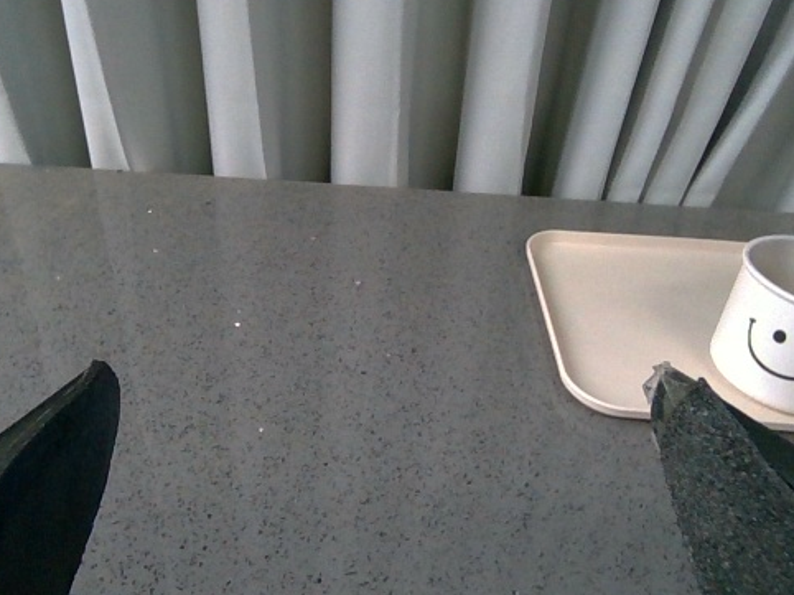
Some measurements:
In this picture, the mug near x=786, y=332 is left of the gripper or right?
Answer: Going by the photo, right.
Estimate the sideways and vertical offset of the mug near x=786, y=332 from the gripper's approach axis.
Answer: Move the gripper 10.8in to the right and 6.8in down.
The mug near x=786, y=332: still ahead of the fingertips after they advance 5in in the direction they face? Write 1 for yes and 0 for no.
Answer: 1
